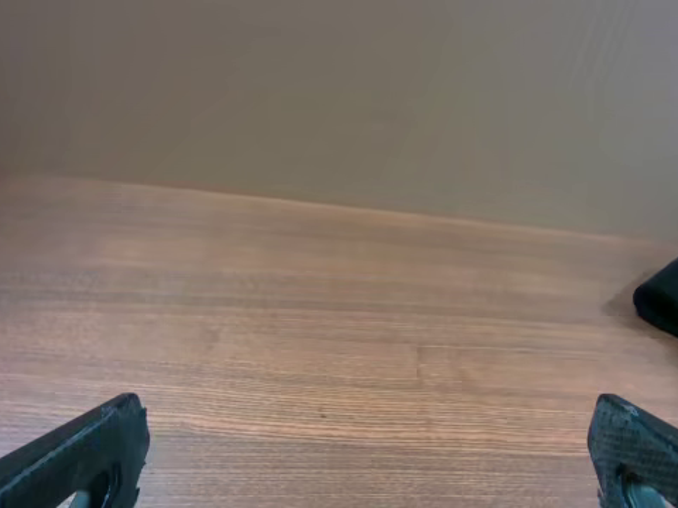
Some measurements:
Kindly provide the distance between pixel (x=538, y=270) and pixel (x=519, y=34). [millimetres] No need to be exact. ~276 mm
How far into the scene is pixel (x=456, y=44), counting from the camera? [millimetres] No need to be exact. ~524 mm
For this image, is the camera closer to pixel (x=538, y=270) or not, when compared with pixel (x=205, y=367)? No
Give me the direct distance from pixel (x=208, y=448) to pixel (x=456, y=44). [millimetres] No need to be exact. ~486 mm
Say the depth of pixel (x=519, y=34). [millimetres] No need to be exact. ~516 mm
